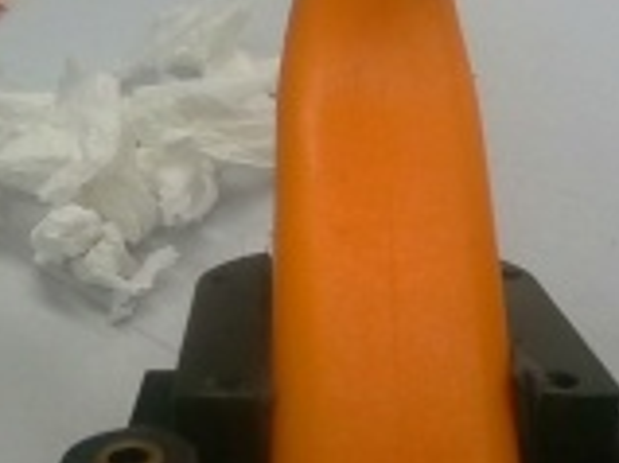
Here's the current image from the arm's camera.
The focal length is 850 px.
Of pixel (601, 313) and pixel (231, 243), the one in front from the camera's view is pixel (601, 313).
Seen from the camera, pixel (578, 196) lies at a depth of 10.1 inches.
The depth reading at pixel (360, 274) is 3.3 inches.
